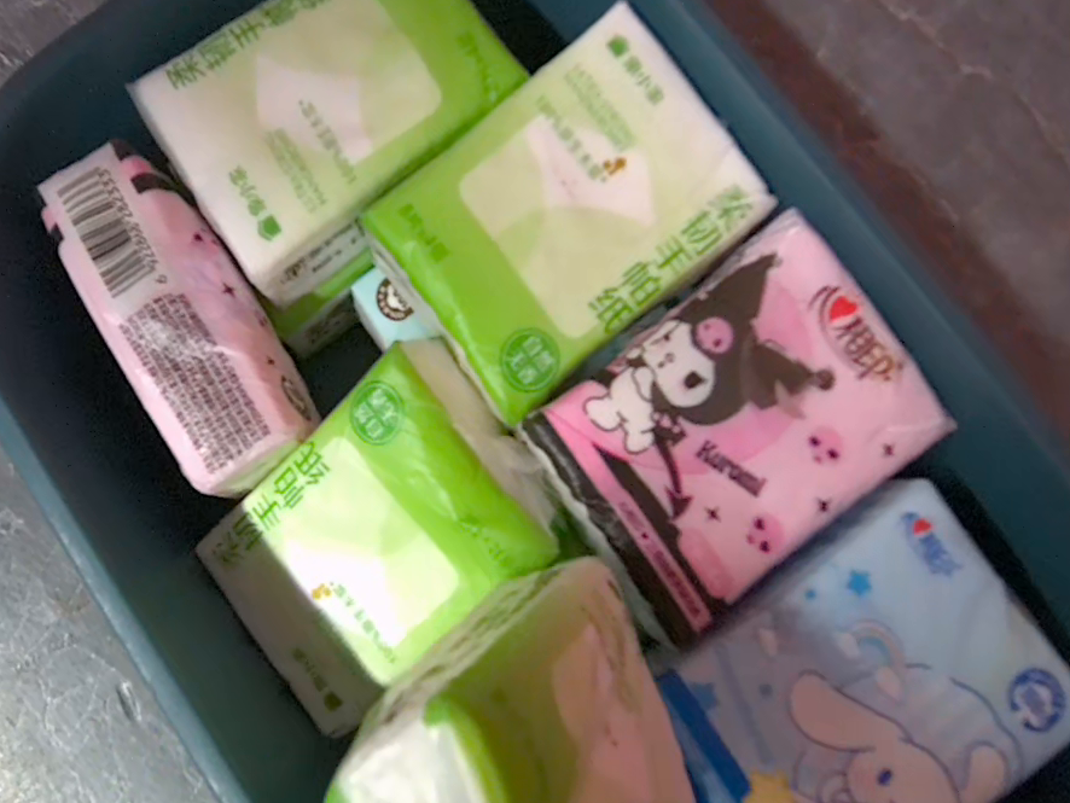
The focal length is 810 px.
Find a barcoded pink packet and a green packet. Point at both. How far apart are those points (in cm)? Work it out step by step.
Barcoded pink packet: pixel (163, 290), depth ~ 17.1 cm
Green packet: pixel (589, 199), depth ~ 17.0 cm
Gap across the image ~ 9.1 cm
Depth gap = 17.1 - 17.0 = 0.1 cm
Distance = sqrt(gap across the image**2 + depth gap**2) = sqrt(9.1**2 + 0.1**2) = 9.1 cm
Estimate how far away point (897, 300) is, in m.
0.166
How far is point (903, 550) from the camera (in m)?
0.157
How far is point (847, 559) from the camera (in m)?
0.158
